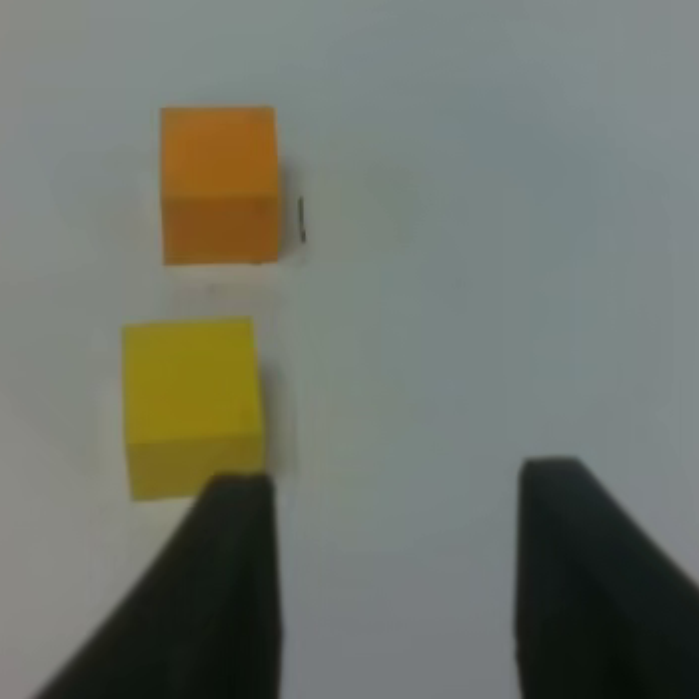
- will need to grip the orange block near (218, 180), how wide is it
- 39 millimeters, roughly.
- Based on this photo, what's the distance between the orange block near (218, 180) and the yellow block near (190, 406)?
- My estimate is 82 millimeters.
- How much distance separates the camera from the yellow block near (190, 406)?
- Somewhere near 347 millimeters.
